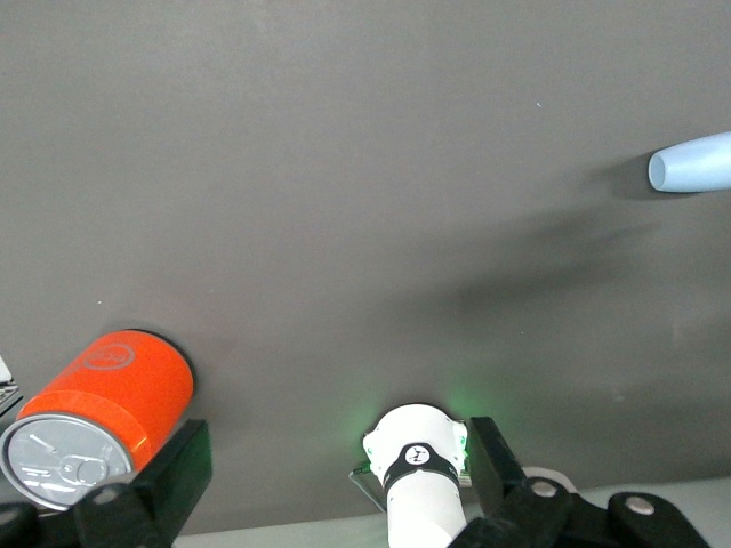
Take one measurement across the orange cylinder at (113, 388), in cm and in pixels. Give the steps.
True size ≈ 17.4 cm
Edges: (65, 367), (179, 417)
Size in pixels = √((179 - 65)² + (417 - 367)²) = 124 px
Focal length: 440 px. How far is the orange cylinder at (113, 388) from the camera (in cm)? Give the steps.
Distance from the camera = focal length × true size / size in pixels = 440 × 17.4 / 124 = 61.7 cm
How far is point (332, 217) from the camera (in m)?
0.66
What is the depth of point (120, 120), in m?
0.61
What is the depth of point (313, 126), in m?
0.61
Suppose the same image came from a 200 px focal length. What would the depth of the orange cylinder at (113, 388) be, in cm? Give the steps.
Distance from the camera = focal length × true size / size in pixels = 200 × 17.4 / 124 = 28.1 cm
